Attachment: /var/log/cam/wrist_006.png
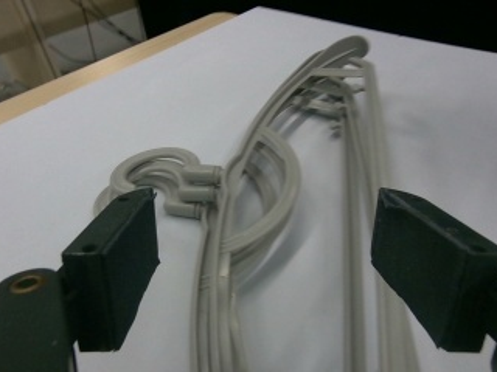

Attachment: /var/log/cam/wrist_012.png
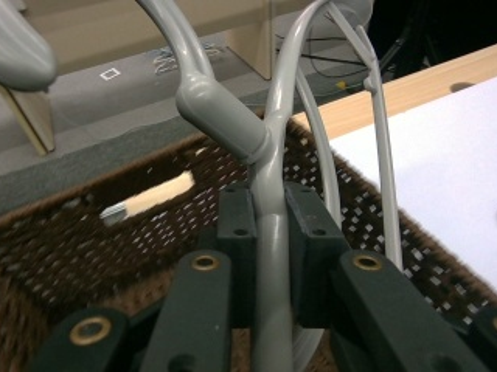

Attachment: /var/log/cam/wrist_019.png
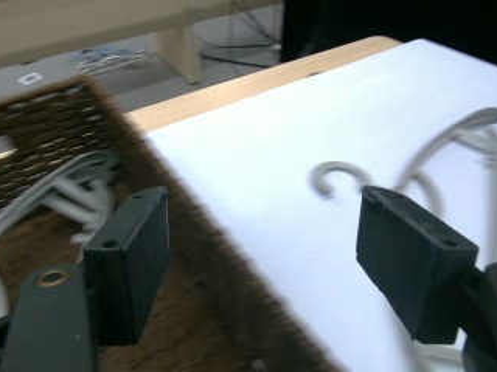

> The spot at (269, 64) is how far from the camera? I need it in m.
1.952 metres.
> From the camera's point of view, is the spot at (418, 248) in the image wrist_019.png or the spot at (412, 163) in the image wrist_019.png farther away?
The spot at (412, 163) in the image wrist_019.png.
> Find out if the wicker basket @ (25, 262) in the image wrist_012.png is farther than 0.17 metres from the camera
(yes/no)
Yes.
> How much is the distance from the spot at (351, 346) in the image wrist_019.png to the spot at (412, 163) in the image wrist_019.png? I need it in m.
0.242 metres.
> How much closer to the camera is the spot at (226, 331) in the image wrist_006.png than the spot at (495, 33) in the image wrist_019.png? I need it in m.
0.717 metres.
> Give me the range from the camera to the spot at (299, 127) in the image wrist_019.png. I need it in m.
0.464 metres.
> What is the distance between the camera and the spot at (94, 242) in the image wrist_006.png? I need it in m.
0.070 metres.
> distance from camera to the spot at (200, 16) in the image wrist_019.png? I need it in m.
1.681 metres.
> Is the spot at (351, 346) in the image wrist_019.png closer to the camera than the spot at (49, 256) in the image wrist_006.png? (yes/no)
No.
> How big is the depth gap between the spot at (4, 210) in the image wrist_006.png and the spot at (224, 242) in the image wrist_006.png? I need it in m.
0.039 metres.
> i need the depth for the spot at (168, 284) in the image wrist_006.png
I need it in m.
0.209 metres.
